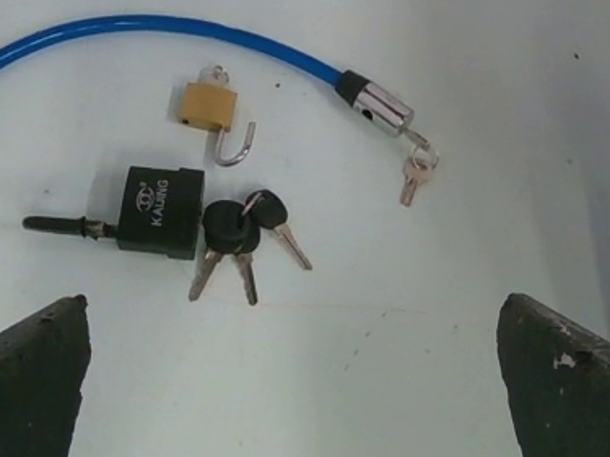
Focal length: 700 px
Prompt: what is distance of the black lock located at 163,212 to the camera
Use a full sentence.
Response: The black lock located at 163,212 appears at a camera distance of 42.6 cm.

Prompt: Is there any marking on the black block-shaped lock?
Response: Yes, it has the word KAIJING and an eye-like logo printed in a light colour.

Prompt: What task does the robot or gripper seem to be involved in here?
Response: Handling locks and keys

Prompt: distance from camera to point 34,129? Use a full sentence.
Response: The distance between the lens and point 34,129 is 46.5 cm.

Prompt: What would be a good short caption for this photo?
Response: Assorted locks and keys on a white surface

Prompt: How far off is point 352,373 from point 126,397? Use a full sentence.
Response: The estimated distance from point 352,373 to point 126,397 is 13.4 cm.

